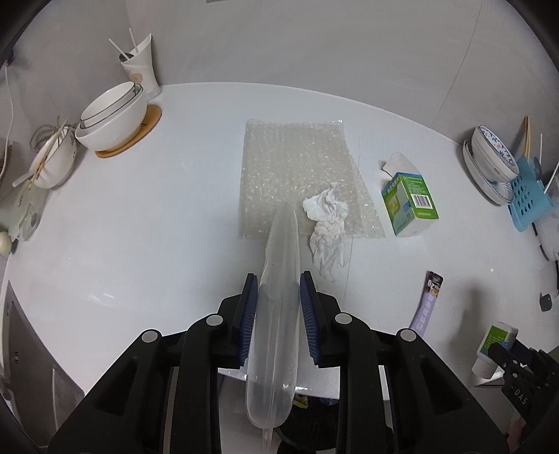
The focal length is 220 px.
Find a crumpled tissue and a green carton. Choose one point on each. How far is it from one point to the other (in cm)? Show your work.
Crumpled tissue: pixel (327, 224), depth: about 24.6 cm
Green carton: pixel (409, 199), depth: about 23.1 cm
Offset in the image plane: about 11.2 cm
Depth offset = 24.6 - 23.1 = 1.5 cm
Total distance = sqrt(offset in the image plane^2 + depth offset^2) = sqrt(11.2^2 + 1.5^2) = 11.3 cm
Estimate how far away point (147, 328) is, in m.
0.205
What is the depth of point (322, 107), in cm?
39.2
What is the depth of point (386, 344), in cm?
6.4
